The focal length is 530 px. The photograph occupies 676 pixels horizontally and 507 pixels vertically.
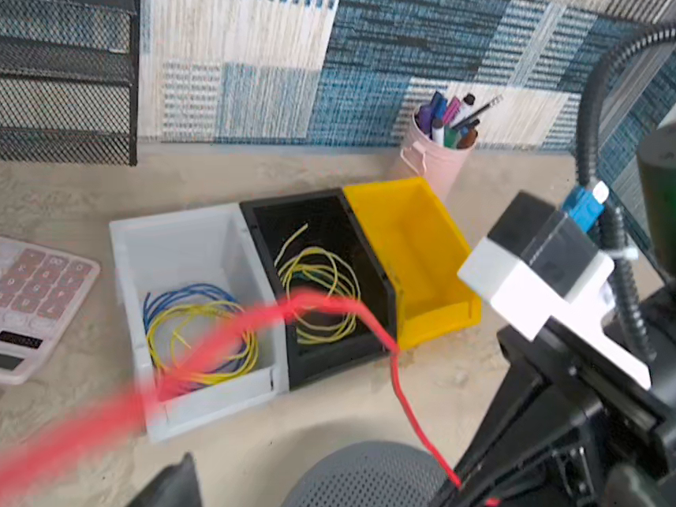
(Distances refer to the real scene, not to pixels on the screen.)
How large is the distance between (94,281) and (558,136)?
2.596 ft

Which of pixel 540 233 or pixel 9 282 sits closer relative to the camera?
pixel 540 233

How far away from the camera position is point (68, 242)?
0.591 m

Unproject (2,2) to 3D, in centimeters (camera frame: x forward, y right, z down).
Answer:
(55.4, -33.2, -23.9)

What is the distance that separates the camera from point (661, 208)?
233mm

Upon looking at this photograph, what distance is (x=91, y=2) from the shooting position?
55.0cm

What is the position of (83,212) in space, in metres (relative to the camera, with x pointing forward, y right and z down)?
(0.616, -0.272, -0.046)

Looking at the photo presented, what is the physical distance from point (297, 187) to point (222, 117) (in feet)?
0.444

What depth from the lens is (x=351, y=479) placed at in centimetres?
44.6

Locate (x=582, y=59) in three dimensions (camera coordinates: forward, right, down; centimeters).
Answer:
(82.1, 41.1, -30.6)

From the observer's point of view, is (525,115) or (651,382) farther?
(525,115)

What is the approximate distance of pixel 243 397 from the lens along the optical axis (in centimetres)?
49.9

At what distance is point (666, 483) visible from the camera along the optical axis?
209mm

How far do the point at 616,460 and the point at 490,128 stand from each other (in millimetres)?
727

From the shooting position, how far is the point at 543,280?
0.656ft

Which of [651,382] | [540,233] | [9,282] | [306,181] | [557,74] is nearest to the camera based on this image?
[540,233]

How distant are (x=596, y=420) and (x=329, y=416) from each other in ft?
1.156

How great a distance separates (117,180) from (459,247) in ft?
1.338

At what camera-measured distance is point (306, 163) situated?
0.761 metres

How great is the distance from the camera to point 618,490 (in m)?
0.094

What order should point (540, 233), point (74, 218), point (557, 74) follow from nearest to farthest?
point (540, 233)
point (74, 218)
point (557, 74)

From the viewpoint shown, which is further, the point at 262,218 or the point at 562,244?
the point at 262,218

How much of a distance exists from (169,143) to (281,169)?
0.478ft
